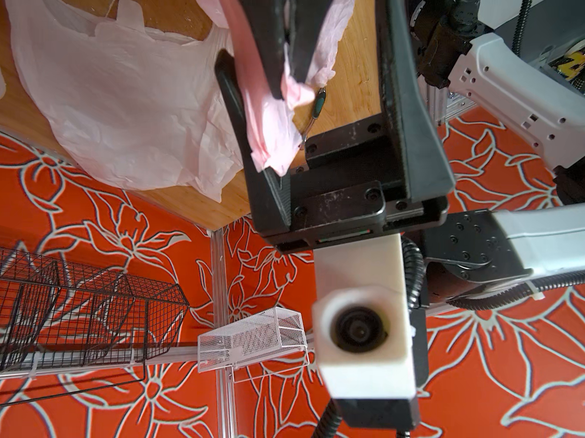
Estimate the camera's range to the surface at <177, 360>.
About 61.0 cm
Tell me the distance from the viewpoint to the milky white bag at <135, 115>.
About 46.8 cm
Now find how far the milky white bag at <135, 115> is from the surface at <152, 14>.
About 16.8 cm
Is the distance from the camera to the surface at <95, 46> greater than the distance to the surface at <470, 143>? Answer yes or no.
No
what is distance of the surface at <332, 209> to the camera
About 13.9 cm
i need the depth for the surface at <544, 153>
About 30.7 cm
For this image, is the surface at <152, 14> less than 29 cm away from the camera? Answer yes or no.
No
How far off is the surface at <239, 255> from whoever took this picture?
About 88.8 cm
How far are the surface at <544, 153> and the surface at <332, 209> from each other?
About 33.5 cm
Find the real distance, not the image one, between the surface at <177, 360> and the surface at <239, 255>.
About 36.3 cm
